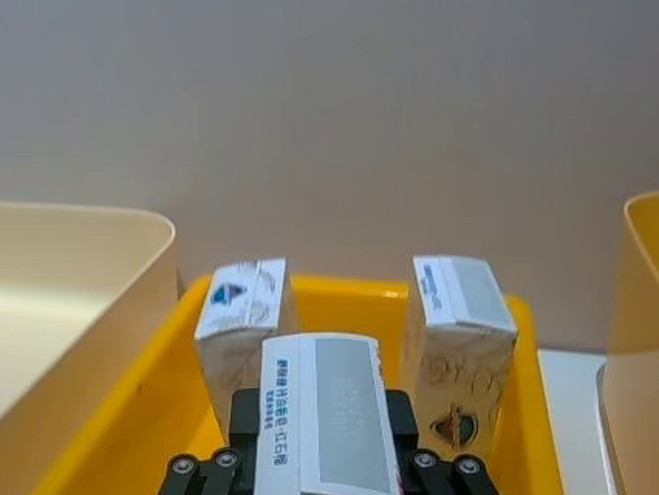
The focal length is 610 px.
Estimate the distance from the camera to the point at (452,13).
~13.1 inches.
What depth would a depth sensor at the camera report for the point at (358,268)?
~16.1 inches.
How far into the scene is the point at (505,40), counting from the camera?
~13.2 inches.
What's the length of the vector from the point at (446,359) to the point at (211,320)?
~3.7 inches.
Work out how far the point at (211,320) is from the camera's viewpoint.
~9.4 inches.
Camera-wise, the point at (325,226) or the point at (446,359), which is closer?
The point at (446,359).
